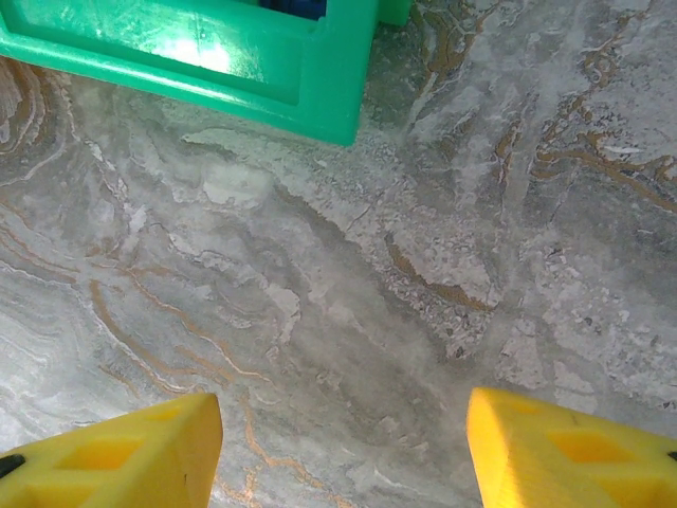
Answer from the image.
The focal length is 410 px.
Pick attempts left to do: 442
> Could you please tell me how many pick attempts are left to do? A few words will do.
442 pick attempts
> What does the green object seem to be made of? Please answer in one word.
Plastic
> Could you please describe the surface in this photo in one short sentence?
It is a grey, stone-patterned surface with white and brown veining.
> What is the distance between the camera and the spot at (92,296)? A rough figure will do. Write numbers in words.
One hundred forty-four millimetres
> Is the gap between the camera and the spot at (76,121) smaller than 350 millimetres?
Yes
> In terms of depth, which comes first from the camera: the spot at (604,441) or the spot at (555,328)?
The spot at (604,441)
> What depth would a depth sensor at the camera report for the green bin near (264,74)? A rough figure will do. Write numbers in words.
One hundred six millimetres
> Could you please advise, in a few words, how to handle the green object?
Grip its rim and keep it level.
